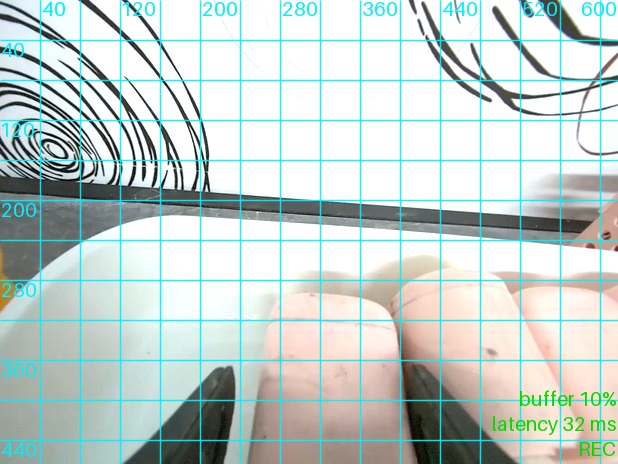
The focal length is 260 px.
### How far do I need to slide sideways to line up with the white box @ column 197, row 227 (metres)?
left by 0.07

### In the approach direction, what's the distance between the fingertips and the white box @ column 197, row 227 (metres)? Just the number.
0.06

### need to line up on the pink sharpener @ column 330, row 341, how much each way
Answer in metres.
right by 0.00 and up by 0.01

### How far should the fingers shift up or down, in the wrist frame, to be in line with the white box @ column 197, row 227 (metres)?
up by 0.03

